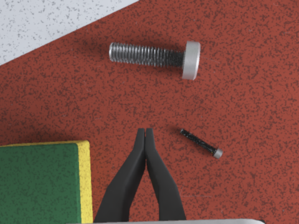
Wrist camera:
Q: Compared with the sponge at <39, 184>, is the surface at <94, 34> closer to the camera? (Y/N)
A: N
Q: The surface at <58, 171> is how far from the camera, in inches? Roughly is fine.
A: 7
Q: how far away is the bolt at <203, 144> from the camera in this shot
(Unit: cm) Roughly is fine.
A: 19
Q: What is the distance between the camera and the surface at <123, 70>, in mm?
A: 207
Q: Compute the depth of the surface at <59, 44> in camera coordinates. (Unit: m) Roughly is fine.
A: 0.21
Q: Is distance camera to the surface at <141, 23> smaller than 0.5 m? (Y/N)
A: Y
